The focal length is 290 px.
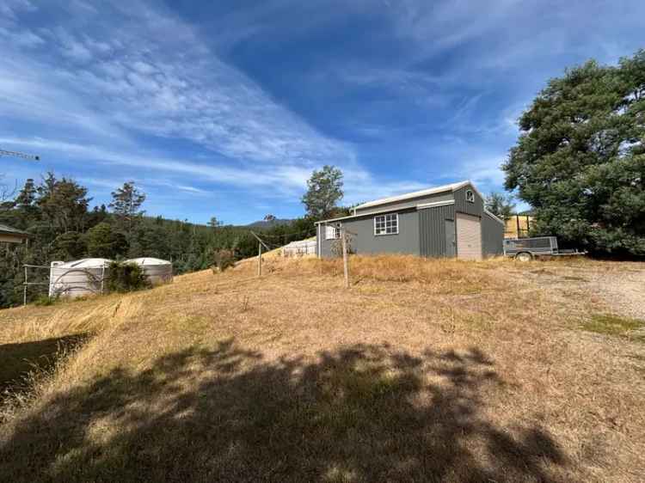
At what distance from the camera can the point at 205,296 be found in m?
8.03

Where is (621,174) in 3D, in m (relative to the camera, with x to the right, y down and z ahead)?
(13.18, -2.94, 12.58)

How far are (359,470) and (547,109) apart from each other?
20.9 m

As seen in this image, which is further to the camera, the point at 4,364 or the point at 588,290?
the point at 588,290

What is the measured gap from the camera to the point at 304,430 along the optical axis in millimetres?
2160

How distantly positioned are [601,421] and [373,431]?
1.74m

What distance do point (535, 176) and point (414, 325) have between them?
16.3 meters

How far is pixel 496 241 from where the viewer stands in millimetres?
17344

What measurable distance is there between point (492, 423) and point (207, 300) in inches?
256

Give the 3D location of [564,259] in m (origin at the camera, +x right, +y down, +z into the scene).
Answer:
(11.99, 0.87, 14.12)

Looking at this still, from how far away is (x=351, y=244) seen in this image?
16.5 m

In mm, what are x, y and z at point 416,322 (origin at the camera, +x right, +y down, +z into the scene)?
(1528, 1318, 4625)

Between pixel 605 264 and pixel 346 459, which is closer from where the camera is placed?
pixel 346 459

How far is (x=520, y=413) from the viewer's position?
2.26 m

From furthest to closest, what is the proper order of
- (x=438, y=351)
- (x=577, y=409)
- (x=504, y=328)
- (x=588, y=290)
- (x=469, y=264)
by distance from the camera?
(x=469, y=264) > (x=588, y=290) > (x=504, y=328) > (x=438, y=351) > (x=577, y=409)

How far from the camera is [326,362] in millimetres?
3326

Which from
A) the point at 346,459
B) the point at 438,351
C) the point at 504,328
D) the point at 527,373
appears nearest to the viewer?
the point at 346,459

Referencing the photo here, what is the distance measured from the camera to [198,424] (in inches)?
89.0

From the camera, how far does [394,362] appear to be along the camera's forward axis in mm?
3275

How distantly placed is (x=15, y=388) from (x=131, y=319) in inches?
102

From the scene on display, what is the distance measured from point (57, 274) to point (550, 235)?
24.0m

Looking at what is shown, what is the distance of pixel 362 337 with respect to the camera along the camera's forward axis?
160 inches

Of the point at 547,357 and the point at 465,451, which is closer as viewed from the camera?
the point at 465,451
